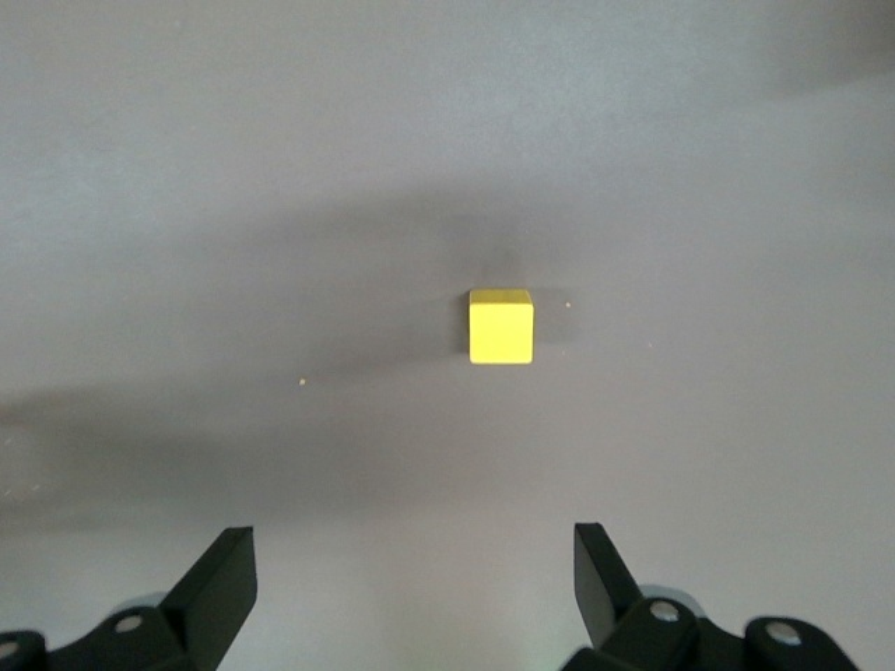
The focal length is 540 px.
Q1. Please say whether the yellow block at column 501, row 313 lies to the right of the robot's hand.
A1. yep

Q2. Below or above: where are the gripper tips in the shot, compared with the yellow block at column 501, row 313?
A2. In the shot, the gripper tips are below the yellow block at column 501, row 313.

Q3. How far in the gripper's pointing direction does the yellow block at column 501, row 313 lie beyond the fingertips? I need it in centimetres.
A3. 26.1 centimetres more.

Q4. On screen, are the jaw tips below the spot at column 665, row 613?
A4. Nope.

